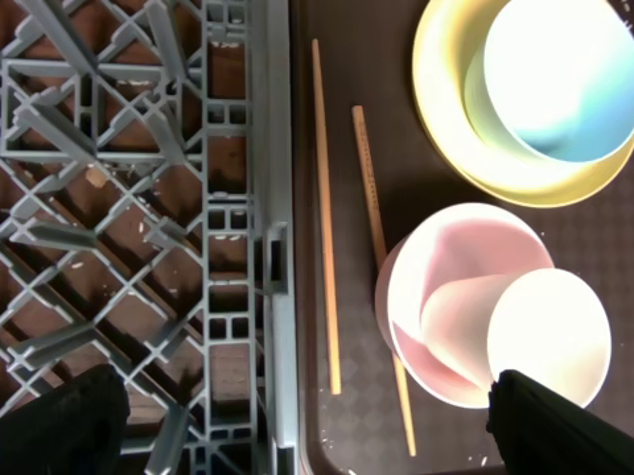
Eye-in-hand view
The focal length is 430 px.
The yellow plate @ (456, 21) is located 0.30 m from the end effector's fingertips.
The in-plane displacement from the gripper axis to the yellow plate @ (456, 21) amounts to 0.11 m to the right and 0.08 m up.
